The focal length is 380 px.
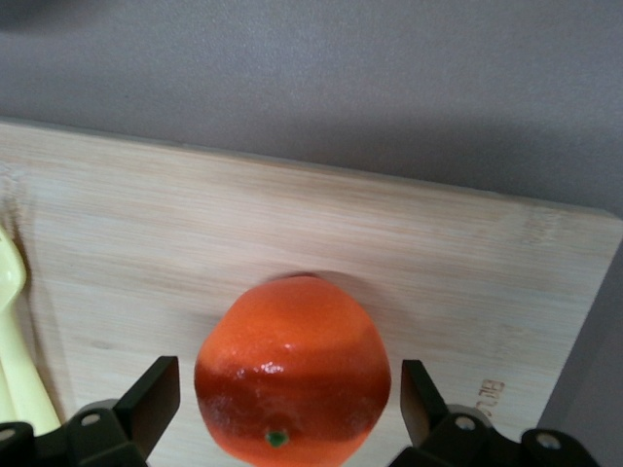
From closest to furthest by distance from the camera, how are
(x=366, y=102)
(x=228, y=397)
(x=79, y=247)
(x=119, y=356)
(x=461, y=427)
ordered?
(x=461, y=427), (x=228, y=397), (x=366, y=102), (x=79, y=247), (x=119, y=356)

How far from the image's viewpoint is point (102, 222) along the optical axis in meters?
0.17

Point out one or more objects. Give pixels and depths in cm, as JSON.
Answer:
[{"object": "wooden cutting board", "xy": [195, 223], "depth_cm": 16.7}, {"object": "small orange", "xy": [293, 370], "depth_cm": 12.3}]

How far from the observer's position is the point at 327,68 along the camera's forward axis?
15.1 cm

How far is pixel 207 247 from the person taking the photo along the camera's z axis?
0.17 meters

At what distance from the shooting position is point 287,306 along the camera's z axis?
0.14m

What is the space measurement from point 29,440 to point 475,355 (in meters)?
0.17

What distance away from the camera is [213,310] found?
181 mm

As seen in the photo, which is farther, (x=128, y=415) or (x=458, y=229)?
(x=458, y=229)

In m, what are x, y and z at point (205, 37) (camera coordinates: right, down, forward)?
(-0.044, -0.081, 0.152)

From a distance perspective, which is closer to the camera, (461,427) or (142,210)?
(461,427)

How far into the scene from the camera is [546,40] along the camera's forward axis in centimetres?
14.0

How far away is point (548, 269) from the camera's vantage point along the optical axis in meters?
0.16

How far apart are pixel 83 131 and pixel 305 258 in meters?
0.11

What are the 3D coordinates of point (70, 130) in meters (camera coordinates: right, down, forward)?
(-0.106, -0.047, 0.163)

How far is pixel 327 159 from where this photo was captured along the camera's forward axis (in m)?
0.16

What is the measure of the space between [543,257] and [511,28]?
0.295 ft

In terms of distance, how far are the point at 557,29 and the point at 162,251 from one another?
183 mm
